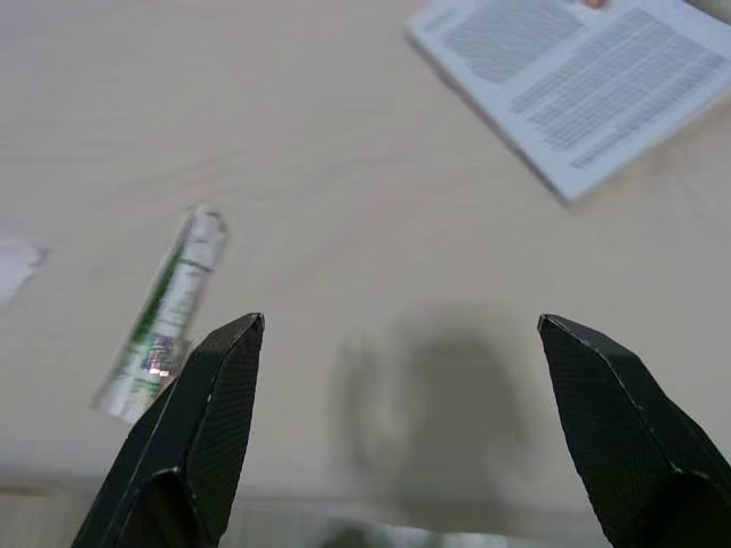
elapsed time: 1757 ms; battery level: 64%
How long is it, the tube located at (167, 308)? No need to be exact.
143 millimetres.
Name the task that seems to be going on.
Possibly picking up items from a cloth-covered surface
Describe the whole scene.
Two dark gripper fingers reach over a pale, cloth-like surface, with a soft shadow between them. A slim white and green packet or tube lies on the left, and part of a printed booklet or paper is at the upper right. A small piece of something white shows at the left edge.
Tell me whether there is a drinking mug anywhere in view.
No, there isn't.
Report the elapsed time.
1757 ms
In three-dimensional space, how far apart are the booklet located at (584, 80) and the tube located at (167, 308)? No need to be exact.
310 millimetres.
